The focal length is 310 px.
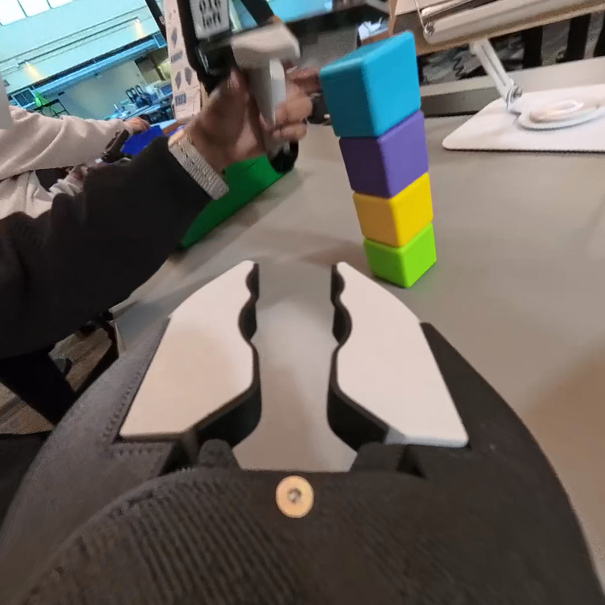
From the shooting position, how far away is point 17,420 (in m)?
1.511

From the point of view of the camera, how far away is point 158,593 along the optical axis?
0.140 feet

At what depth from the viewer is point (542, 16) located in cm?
26.0

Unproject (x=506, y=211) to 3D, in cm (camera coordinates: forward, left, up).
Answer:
(28.7, -18.9, 8.7)

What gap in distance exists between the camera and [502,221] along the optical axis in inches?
11.00

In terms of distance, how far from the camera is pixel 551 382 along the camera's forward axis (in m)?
0.178

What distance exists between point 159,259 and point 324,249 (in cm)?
20.3

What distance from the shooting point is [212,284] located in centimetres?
10.9

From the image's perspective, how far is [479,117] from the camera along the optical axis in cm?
43.8

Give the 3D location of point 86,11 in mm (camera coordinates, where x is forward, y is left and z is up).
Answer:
(4580, 3481, 4678)

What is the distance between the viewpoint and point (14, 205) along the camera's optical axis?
765mm

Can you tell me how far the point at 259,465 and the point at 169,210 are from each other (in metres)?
0.282

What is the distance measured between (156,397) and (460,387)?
7.2cm

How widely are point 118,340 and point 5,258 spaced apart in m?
0.143

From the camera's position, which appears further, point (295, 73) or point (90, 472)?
point (295, 73)

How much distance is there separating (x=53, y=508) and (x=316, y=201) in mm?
432

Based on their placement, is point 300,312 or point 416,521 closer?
point 416,521

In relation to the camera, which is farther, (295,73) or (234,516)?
(295,73)

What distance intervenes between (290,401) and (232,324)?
0.150m

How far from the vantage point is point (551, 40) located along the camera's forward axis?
2.539m

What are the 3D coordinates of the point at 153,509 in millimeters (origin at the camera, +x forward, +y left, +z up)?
(50, 24, -32)
